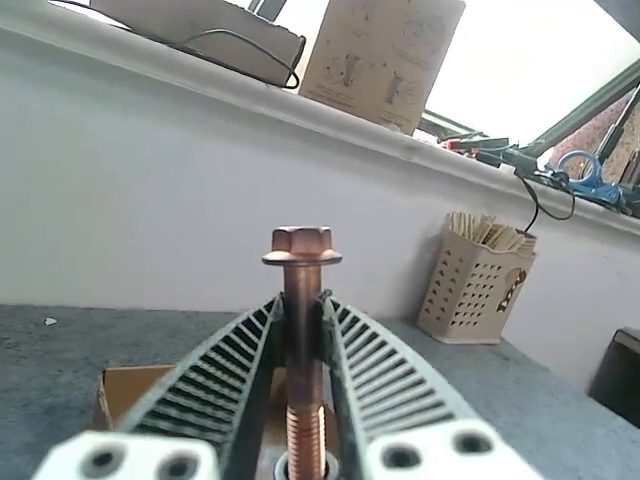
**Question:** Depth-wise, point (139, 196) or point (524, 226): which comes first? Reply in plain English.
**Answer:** Going with point (139, 196).

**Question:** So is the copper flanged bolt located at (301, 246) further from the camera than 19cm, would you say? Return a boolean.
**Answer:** false

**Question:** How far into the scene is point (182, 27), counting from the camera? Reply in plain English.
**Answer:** 38.1cm from the camera.

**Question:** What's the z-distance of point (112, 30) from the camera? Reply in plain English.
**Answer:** Depth: 35.4cm.

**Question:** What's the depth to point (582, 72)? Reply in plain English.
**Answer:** That's 86.3cm.

